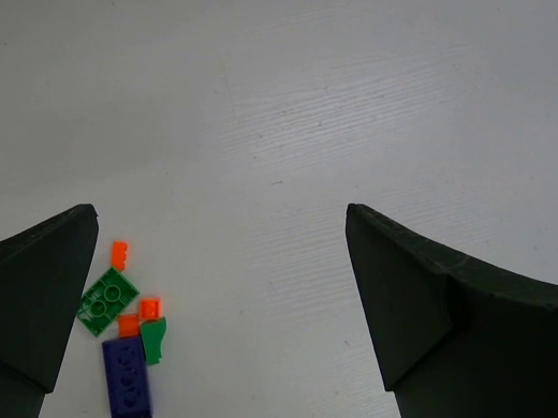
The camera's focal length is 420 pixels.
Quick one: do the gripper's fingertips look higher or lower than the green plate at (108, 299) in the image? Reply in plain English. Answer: In the image, the gripper's fingertips appear higher than the green plate at (108, 299).
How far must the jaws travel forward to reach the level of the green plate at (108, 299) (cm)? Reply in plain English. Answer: Looking down the gripper's axis, the fingertips are behind the green plate at (108, 299) by 5 centimetres.
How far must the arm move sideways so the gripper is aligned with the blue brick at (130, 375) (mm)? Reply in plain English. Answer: Seen from the wrist camera, the blue brick at (130, 375) is offset from the fingertips by 78 millimetres left.
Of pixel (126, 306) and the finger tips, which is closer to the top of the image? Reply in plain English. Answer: The finger tips are closer to the top edge than pixel (126, 306).
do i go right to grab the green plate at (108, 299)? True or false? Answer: False
